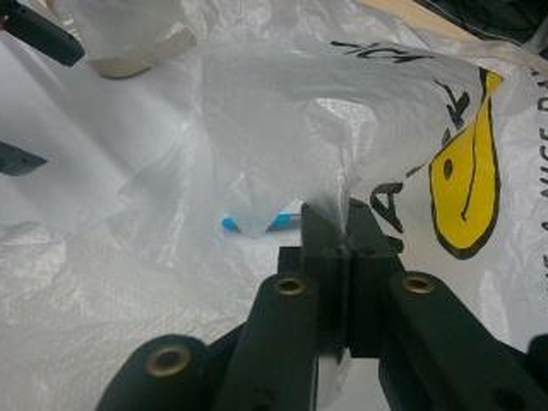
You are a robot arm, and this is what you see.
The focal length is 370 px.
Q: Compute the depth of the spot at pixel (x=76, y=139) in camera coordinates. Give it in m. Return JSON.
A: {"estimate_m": 0.314}
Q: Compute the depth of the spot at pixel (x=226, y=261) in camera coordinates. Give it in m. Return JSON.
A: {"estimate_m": 0.260}
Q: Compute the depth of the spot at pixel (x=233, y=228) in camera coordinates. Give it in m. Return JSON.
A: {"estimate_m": 0.271}
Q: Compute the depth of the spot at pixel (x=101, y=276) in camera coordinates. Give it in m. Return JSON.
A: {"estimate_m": 0.254}
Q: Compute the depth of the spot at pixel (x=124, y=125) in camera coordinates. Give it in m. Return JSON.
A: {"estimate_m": 0.322}
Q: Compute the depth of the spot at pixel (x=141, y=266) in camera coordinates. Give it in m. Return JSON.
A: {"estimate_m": 0.257}
